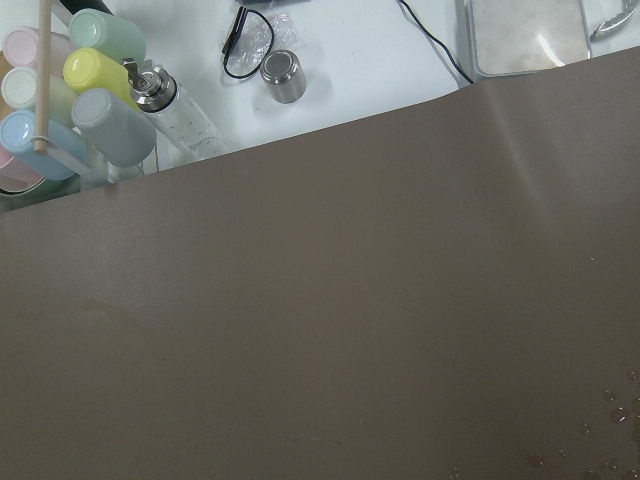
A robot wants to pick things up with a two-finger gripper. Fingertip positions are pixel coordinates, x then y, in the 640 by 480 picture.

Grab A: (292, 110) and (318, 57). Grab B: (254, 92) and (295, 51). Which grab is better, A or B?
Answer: B

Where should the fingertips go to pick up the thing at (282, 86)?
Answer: [[260, 90], [308, 66]]

